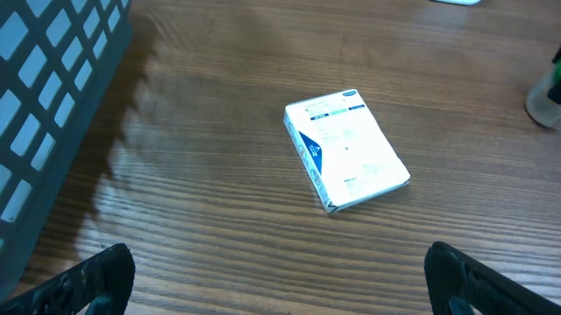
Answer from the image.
Q1. Depth reading at point <316, 226>? (in centimeters)
A1. About 24.6 cm

Q2. Tell me the distance from the camera to point <145, 45>. (in centimeters)
A2. About 32.5 cm

Q3. Which has the lower depth value, point <484, 90> or point <430, 187>?
A3. Point <430, 187>

Q4. the depth at point <73, 241>? (in centimeters)
A4. About 22.1 cm

Q5. does point <150, 218> exceed 30 cm in distance from the camera
Reply YES or NO.
A5. NO

Q6. what is distance between point <150, 218> and point <73, 241>
(in centimeters)
A6. About 5.9 cm

